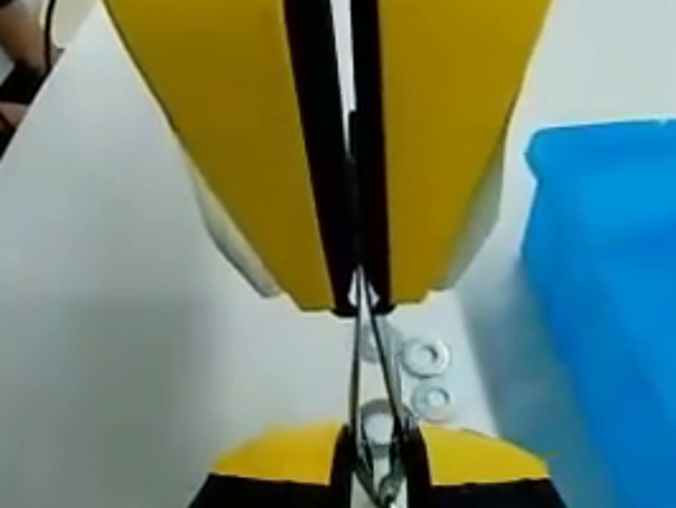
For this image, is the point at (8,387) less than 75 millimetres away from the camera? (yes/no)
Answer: no
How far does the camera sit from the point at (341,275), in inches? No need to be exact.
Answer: The camera is 2 inches from the point at (341,275).
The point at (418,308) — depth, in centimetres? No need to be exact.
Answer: About 18 centimetres from the camera.
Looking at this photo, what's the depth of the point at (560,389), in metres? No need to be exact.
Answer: Depth: 0.16 metres.
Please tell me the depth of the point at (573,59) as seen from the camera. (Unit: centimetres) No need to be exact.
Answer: Close to 30 centimetres.
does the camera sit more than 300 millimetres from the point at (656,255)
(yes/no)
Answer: no
